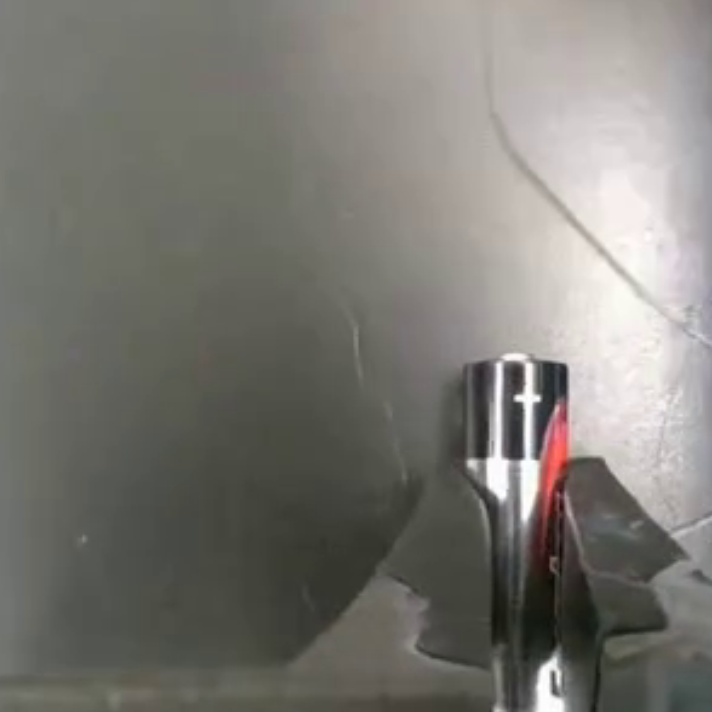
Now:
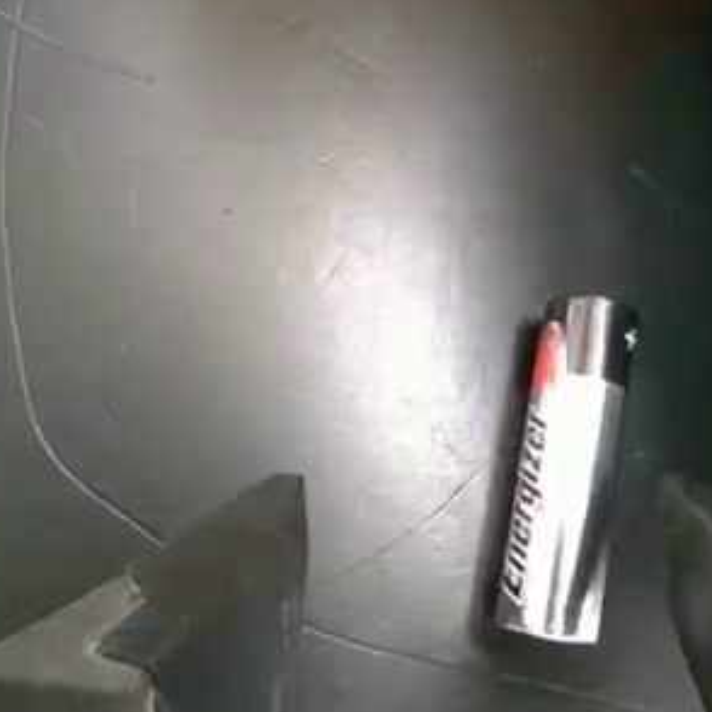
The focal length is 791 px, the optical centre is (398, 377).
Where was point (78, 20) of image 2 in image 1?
out of view
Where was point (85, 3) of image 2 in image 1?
out of view
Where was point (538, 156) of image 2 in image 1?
out of view
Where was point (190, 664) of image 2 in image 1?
on the gripper
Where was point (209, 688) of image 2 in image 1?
on the gripper
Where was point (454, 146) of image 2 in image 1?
out of view
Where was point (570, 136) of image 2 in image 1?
out of view
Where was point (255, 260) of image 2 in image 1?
out of view
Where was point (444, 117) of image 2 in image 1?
out of view
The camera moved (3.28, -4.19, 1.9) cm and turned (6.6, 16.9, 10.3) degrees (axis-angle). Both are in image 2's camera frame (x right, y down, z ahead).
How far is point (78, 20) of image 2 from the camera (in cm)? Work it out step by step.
In image 1: out of view, so can't triangulate
Depth by eye ≈ 11.8 cm
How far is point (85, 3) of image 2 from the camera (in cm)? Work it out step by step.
In image 1: out of view, so can't triangulate
Depth by eye ≈ 11.9 cm
